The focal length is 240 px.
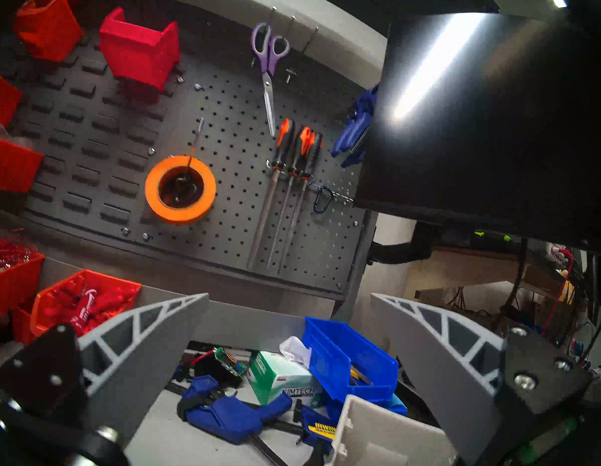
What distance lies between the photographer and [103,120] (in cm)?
37.0

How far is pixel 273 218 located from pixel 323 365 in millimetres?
292

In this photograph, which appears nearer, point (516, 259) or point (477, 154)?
point (477, 154)

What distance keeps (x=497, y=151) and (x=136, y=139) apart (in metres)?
0.56

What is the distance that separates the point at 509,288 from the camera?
1080 mm

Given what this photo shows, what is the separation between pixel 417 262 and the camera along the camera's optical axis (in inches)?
30.00

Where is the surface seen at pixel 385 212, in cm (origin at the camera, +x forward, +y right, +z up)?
(36.1, 12.7, 3.1)

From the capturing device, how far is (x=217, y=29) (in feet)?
1.43

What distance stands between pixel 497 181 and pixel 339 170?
1.092ft

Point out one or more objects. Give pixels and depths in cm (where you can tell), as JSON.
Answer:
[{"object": "tissue box", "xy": [284, 379], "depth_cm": 40.5}, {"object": "blue bin", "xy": [351, 358]}, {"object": "off-white storage box", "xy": [373, 441]}]

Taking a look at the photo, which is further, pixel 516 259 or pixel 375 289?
pixel 375 289

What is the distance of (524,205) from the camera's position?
0.25 m

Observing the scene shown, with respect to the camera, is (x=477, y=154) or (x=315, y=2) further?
(x=315, y=2)

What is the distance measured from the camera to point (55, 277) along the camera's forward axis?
12.71 inches

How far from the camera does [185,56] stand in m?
0.42

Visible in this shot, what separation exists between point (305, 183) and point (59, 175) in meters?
0.47

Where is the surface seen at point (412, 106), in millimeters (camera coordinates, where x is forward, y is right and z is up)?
(341, 168, 189)

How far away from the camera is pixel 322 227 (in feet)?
1.78
